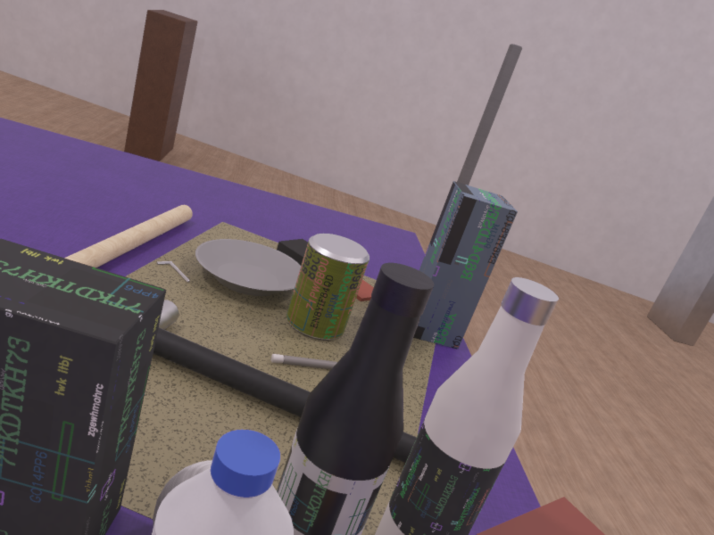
distance the plate at pixel x=248, y=267 to the can at pixel x=327, y=286 (centimeters) = 18.7
the box at pixel x=461, y=260 z-depth (centimeters) = 73.7
range to the plate at pixel x=248, y=267 (centimeters) = 81.1
the can at pixel x=327, y=286 distance from lens (centimeters) = 66.5
the spot at x=390, y=426 to the bottle at pixel x=355, y=414 straight line (centimeters) = 2.3
